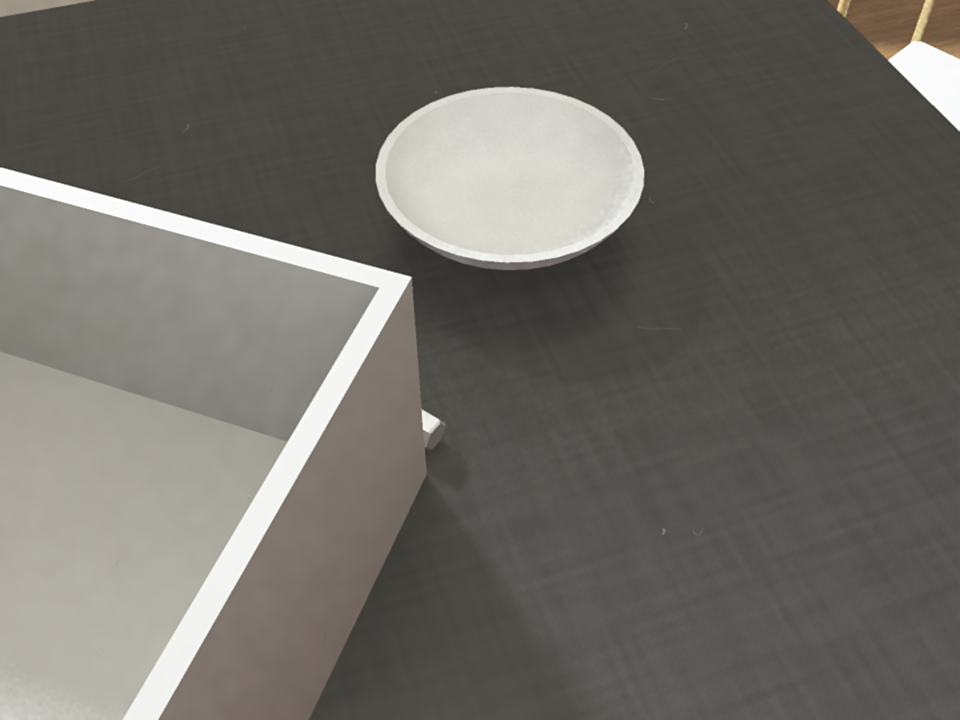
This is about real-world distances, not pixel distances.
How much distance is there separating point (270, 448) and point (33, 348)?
76 mm

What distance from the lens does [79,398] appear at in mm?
294

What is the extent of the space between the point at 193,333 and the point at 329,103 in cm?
15.3

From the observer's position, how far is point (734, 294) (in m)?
0.32

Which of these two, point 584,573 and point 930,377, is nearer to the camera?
point 584,573

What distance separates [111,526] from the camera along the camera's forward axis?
10.53 inches

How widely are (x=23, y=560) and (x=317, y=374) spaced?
3.46 inches

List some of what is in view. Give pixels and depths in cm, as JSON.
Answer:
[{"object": "bowl", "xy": [509, 177], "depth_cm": 35.2}]

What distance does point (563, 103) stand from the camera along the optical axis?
0.35m

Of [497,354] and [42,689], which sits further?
[497,354]

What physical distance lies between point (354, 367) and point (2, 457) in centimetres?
12.9

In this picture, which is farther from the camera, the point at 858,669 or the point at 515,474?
the point at 515,474

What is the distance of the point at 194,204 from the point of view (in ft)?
1.15

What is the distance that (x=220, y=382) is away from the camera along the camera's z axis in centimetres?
27.4

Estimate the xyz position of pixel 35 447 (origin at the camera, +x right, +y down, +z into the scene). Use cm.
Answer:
(-12.0, 2.4, 28.3)

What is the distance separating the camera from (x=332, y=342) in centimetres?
24.2

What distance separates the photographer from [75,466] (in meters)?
0.28

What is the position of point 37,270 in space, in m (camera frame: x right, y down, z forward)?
(-0.112, -0.023, 0.265)
